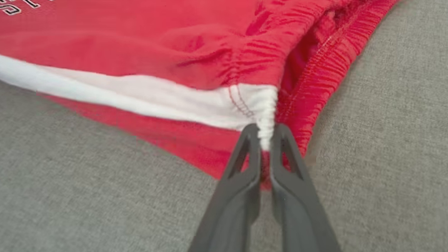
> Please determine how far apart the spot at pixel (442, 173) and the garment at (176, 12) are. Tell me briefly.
Looks like 6.6in.
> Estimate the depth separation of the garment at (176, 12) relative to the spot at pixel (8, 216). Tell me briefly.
Roughly 1.4in farther from the camera.
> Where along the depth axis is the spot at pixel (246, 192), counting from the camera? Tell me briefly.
It's 2.9in away.
